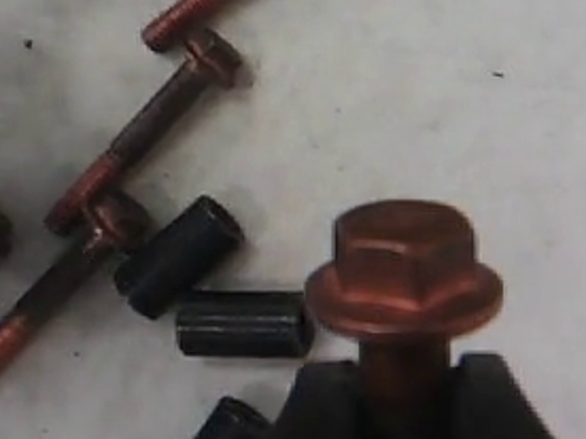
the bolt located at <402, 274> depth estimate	98 millimeters
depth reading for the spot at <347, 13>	296 millimeters
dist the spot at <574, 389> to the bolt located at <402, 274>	189 millimeters
